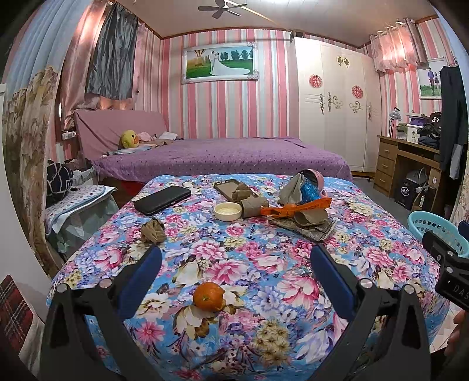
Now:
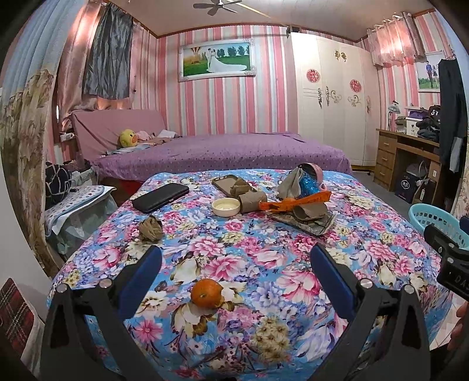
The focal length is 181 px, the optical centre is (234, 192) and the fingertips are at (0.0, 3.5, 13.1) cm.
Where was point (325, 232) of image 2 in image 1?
[325, 238]
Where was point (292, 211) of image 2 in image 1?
[293, 217]
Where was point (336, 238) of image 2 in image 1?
[335, 244]
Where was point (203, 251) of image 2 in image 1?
[205, 254]
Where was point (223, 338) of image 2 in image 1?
[224, 340]
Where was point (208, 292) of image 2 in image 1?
[210, 295]
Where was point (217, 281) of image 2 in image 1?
[219, 285]
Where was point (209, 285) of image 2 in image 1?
[211, 288]
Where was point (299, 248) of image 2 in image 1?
[300, 254]
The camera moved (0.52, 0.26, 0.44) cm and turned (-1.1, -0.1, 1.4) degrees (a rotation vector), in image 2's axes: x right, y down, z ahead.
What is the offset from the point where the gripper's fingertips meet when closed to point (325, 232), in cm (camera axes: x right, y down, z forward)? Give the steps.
In image 1: (325, 238)
Lens distortion: too large to triangulate
Depth ~ 27.7 cm
Right of the camera ~ 15.4 cm
Down from the camera ~ 6.8 cm
From the fingertips = (right, down, depth) - fingertips = (15.4, 6.8, 27.7) - (0.0, 3.5, 13.1) = (15.4, 3.3, 14.6) cm
Between the fingers? no
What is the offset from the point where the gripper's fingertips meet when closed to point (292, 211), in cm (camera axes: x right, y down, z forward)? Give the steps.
In image 1: (293, 217)
Lens distortion: small
With the camera's turn undone = (293, 217) rotated by (1.1, 0.1, -1.4) degrees = (294, 212)
Disparity in x = 294 - 292 = 2 px, too small to triangulate
Depth ~ 34.1 cm
Right of the camera ~ 11.4 cm
Down from the camera ~ 3.8 cm
From the fingertips = (right, down, depth) - fingertips = (11.4, 3.8, 34.1) - (0.0, 3.5, 13.1) = (11.4, 0.3, 21.0) cm
Between the fingers? no
